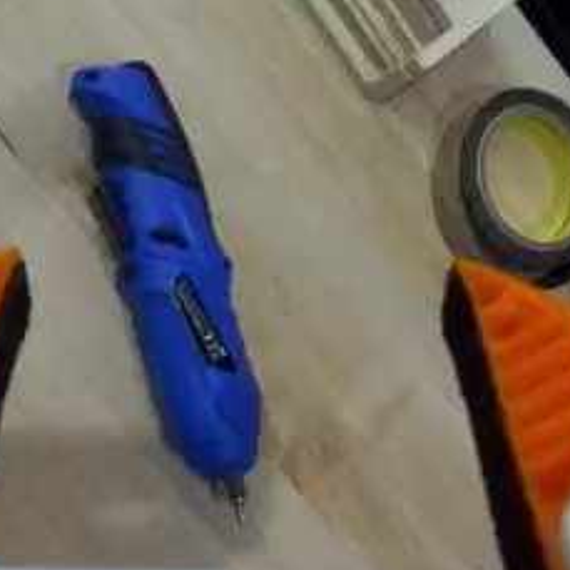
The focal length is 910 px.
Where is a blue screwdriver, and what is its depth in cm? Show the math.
Pixel: (150, 205)
Edge pixels: (108, 65), (246, 507)
Size in pixels = √((246 - 108)² + (507 - 65)²) = 463 px
Real size ≈ 22.5 cm
Depth = focal length · real size / size in pixels = 910 · 22.5 / 463 = 44.2 cm
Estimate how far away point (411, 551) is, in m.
0.48
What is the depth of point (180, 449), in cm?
42.1
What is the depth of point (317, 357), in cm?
48.1
